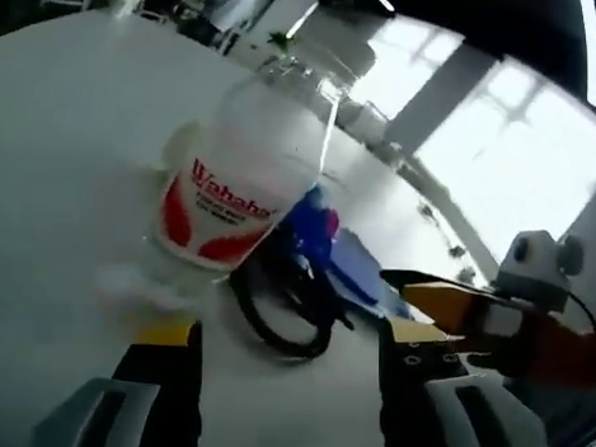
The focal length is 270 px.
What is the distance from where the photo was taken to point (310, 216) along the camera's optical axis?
0.922 feet

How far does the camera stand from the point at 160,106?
12.04 inches

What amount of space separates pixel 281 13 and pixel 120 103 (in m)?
5.528

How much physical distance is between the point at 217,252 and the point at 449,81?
342.7cm

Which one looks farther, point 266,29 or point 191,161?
point 266,29

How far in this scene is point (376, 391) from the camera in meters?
0.217

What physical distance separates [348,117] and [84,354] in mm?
2464

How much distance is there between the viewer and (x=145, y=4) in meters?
1.459

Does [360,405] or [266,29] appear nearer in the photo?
[360,405]

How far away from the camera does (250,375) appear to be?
6.21 inches

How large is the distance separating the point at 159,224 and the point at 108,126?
0.625ft

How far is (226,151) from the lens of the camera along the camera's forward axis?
0.092m

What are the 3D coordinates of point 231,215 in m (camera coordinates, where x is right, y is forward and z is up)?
(-0.026, 0.104, 0.003)

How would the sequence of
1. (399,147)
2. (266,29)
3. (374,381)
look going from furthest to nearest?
(266,29) > (399,147) > (374,381)

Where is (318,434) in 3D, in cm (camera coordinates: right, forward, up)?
(1.7, 15.1, -15.4)

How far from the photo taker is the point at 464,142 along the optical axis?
2270 mm

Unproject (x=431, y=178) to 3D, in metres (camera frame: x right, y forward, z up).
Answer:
(1.349, 2.452, 0.435)

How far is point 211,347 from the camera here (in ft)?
0.506

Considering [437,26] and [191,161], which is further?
[437,26]

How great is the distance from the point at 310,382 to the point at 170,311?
0.117 metres

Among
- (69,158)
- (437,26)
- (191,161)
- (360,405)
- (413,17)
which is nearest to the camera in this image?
(191,161)

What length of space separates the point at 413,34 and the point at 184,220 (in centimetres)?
437.7

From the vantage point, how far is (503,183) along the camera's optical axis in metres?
1.867
